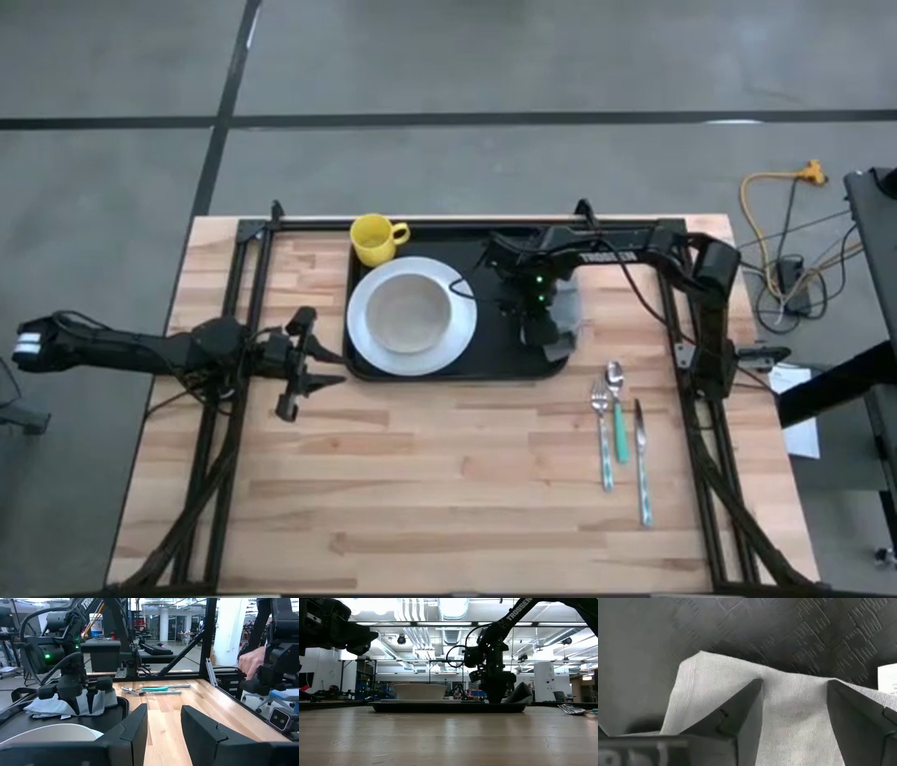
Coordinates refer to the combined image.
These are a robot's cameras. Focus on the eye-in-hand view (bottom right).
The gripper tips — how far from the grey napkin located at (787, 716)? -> 1.4 cm
